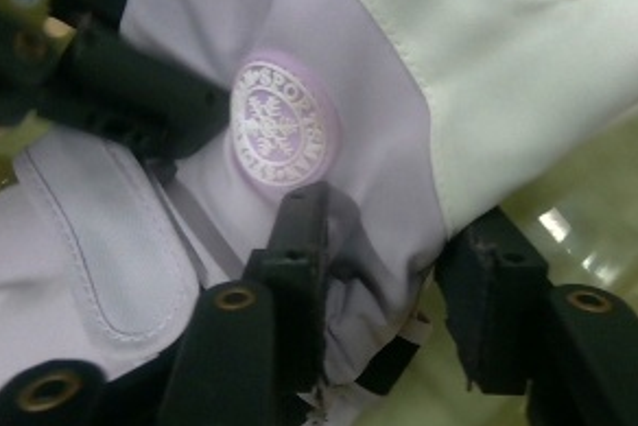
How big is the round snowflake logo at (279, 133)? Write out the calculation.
Physical span ≈ 2.3 cm
Opposite edges: (261, 62), (292, 185)
Apparent span = √((292 - 261)² + (185 - 62)²) = 127 px
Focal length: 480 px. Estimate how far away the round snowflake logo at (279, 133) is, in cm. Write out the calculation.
Depth = focal length · physical span / apparent span = 480 · 2.3 / 127 = 8.7 cm
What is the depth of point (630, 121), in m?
0.16
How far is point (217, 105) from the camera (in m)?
0.10
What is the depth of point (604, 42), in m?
0.07
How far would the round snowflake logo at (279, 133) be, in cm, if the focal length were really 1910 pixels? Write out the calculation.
Depth = focal length · physical span / apparent span = 1910 · 2.3 / 127 = 34.6 cm
